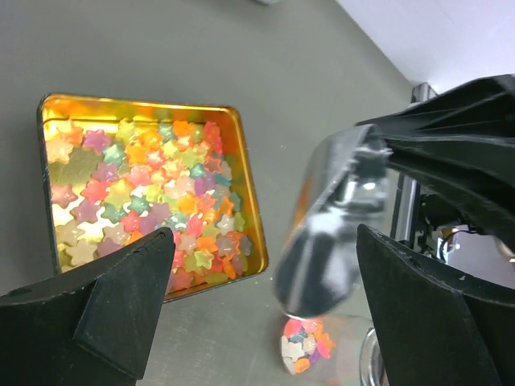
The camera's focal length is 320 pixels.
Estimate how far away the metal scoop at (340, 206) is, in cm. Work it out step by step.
Physical size: about 10.5 cm
Opposite edges: (308, 318), (365, 124)
Size in the image = sqrt((365 - 308)^2 + (318 - 124)^2) = 202 px
Depth = focal length * physical size / size in the image = 320 * 10.5 / 202 = 16.6 cm
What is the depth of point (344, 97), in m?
0.519
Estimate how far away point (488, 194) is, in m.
0.155
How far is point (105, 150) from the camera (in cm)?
28.3
